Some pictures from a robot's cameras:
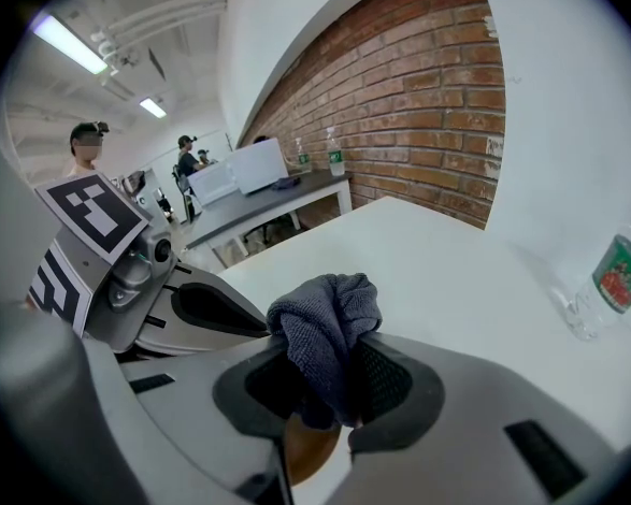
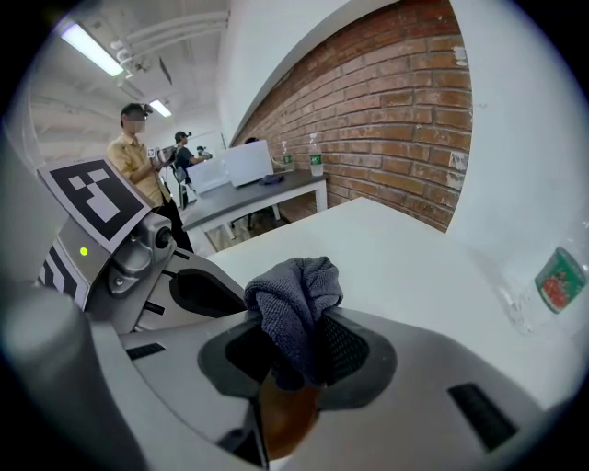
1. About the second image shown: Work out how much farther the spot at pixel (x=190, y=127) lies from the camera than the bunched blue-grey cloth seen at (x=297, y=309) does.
2.404 m
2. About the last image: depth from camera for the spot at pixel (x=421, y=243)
0.210 m
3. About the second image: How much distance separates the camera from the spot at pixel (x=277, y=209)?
1.755 m
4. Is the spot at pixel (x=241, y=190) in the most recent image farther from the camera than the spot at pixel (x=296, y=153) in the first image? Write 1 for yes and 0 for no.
0
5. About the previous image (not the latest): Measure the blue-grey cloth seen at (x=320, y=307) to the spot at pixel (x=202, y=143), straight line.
4.543 m
